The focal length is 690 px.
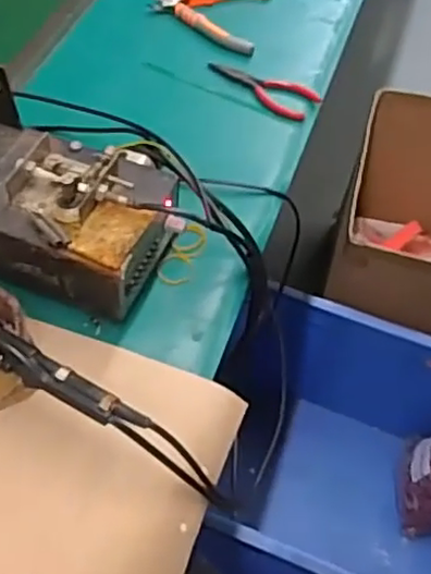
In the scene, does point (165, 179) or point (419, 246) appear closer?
point (165, 179)

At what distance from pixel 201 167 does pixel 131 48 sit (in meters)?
0.185

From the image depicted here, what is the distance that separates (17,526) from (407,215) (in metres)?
1.320

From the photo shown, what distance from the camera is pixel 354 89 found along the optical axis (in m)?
2.329

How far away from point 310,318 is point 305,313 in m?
0.040

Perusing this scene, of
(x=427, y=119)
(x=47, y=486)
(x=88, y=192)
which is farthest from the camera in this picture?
(x=427, y=119)

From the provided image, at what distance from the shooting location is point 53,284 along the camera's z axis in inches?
21.21

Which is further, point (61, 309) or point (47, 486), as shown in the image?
point (61, 309)

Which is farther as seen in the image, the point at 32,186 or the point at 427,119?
the point at 427,119

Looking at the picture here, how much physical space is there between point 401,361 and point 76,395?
0.856m

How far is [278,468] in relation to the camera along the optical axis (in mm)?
1274

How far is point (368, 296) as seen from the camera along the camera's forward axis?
118.2 cm

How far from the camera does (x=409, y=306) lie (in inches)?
46.79

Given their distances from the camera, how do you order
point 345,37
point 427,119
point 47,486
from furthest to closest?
point 427,119 > point 345,37 > point 47,486

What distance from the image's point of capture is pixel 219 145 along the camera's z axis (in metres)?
0.713

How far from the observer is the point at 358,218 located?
5.374 feet

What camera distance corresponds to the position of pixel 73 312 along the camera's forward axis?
55.3cm

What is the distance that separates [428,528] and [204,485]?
84.7 cm

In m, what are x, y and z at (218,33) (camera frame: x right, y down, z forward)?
(0.002, -0.286, 0.774)

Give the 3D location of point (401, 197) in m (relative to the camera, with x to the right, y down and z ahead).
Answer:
(0.410, -0.201, 1.588)

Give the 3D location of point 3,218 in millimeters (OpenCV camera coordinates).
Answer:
(-162, -53, 515)

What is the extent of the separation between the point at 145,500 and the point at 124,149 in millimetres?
287

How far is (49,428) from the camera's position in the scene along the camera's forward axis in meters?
0.487
